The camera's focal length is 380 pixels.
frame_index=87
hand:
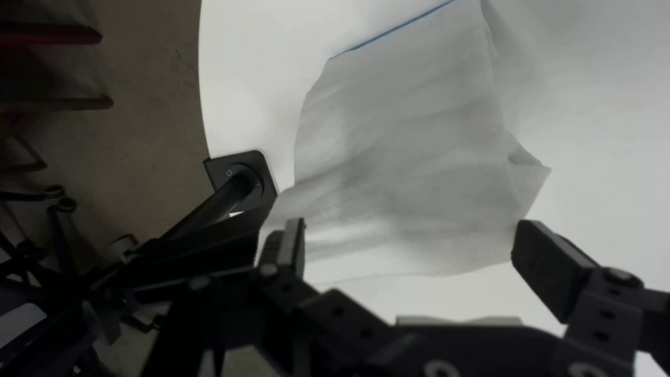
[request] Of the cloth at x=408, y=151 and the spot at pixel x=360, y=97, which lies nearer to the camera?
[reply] The cloth at x=408, y=151.
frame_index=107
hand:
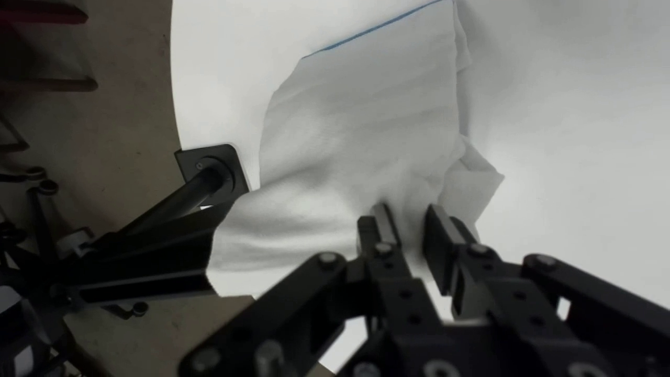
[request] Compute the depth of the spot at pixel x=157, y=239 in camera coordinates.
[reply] 10.6 inches.
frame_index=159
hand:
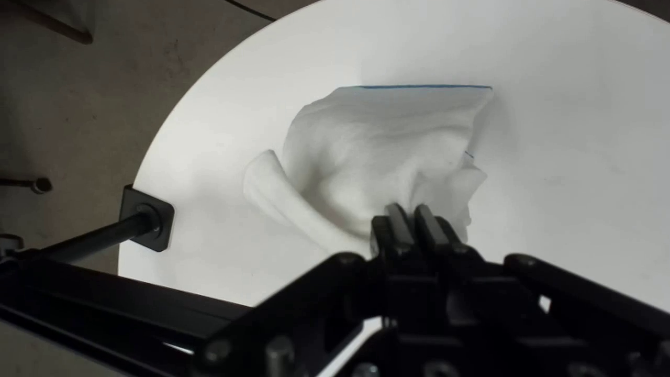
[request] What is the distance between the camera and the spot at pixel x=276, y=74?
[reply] 18.5 inches.
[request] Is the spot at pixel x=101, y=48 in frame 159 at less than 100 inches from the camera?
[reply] Yes.
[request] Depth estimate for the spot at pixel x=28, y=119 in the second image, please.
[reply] 60.6 inches.
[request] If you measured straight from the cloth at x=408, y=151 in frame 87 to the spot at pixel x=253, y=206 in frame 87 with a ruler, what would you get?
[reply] 13.2 inches.
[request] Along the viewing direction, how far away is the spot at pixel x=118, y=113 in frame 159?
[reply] 56.1 inches.
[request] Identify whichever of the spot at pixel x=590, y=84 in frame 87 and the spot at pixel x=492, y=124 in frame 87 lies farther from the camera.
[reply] The spot at pixel x=590, y=84 in frame 87.
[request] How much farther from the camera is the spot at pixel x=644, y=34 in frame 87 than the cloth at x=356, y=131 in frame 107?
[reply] 4.3 inches.
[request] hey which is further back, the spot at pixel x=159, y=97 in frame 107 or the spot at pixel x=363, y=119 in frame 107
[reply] The spot at pixel x=159, y=97 in frame 107.
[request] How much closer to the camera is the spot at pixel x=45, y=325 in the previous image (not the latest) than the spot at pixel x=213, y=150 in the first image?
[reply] 9.9 inches.
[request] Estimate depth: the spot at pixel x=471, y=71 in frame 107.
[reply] 13.8 inches.
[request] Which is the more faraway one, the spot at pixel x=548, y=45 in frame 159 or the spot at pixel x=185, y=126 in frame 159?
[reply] The spot at pixel x=185, y=126 in frame 159.
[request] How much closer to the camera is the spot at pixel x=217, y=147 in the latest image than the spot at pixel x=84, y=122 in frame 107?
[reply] 37.7 inches.
